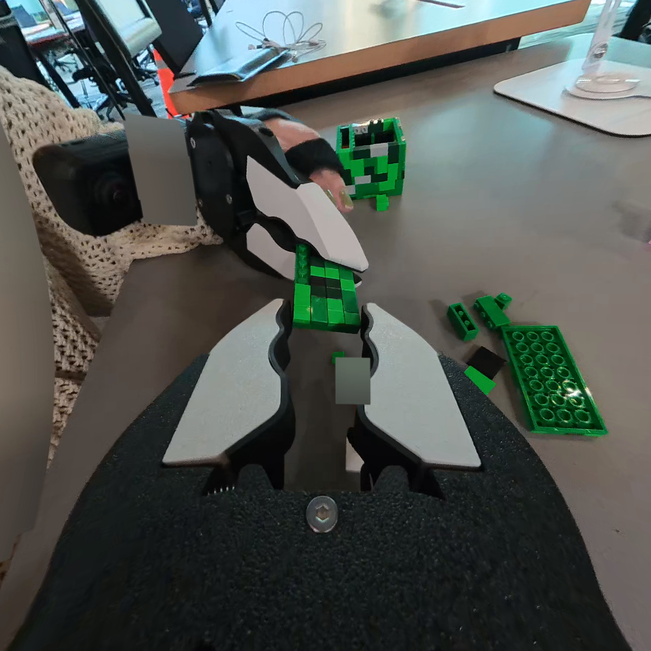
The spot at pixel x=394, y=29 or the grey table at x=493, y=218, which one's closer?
the grey table at x=493, y=218
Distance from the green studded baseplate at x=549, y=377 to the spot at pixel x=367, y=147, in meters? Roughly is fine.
0.23 m
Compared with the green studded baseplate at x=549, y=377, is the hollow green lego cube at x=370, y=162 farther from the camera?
yes
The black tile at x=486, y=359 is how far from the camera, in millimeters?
167 mm
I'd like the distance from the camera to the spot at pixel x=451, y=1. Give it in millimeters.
604 mm
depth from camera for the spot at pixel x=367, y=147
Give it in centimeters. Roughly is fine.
25 cm
